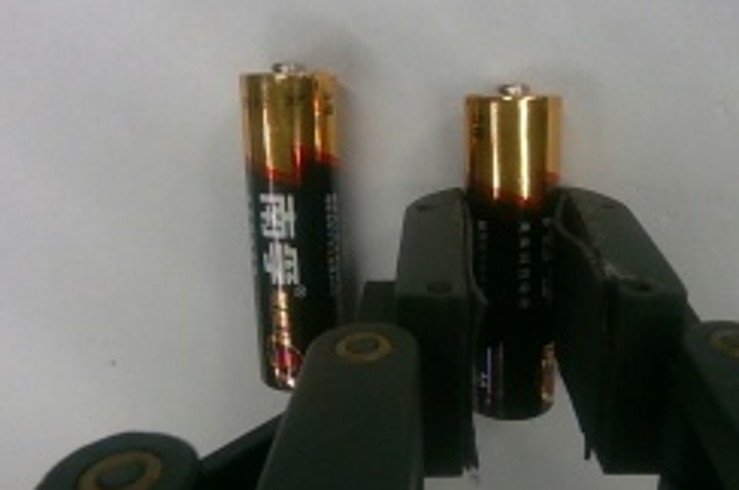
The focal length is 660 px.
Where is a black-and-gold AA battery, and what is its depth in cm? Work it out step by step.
Location: (286, 98)
Endpoints: (253, 228), (338, 224)
Apparent size = sqrt((338 - 253)^2 + (228 - 224)^2) = 85 px
Actual size ≈ 1.3 cm
Distance = focal length * actual size / apparent size = 660 * 1.3 / 85 = 10.1 cm
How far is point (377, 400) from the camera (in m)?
0.063
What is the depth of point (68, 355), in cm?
12.2
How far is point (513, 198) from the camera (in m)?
0.086
